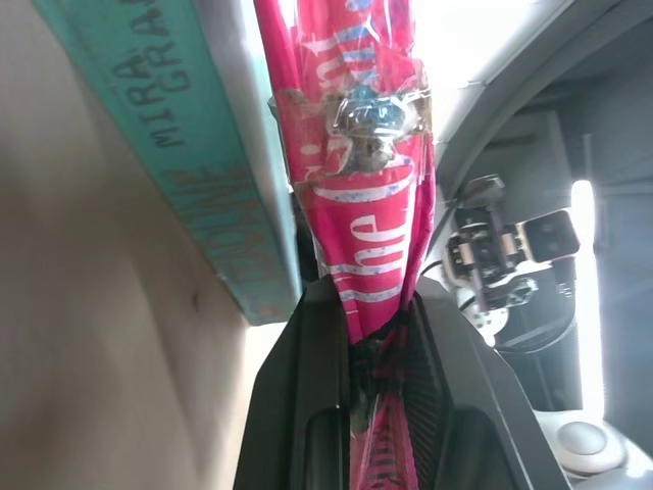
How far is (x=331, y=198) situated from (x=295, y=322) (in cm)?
2.3

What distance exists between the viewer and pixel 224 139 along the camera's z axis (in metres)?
0.10

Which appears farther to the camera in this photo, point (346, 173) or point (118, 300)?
point (118, 300)

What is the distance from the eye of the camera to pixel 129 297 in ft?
0.30

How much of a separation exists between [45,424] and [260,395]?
38 mm

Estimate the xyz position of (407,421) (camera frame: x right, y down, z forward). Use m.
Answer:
(0.016, 0.034, 0.078)

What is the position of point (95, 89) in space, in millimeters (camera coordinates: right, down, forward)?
(-48, -33, 83)

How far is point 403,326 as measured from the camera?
0.245 feet

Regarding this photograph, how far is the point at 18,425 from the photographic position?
6.3 cm

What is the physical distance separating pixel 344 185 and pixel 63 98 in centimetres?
5.9

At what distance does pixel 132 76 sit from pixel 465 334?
82mm

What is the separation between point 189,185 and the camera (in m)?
0.11

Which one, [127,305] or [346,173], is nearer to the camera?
[346,173]

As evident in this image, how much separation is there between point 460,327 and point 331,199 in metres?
0.03

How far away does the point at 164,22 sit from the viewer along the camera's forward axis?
0.242 ft

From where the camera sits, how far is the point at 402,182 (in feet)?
0.20

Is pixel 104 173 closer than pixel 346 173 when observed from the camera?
No

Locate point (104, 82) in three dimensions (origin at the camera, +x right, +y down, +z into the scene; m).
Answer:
(-0.046, -0.034, 0.082)

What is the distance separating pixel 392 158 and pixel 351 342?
1.37 inches

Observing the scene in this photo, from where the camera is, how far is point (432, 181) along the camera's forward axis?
70 millimetres

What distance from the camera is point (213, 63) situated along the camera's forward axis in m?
0.08
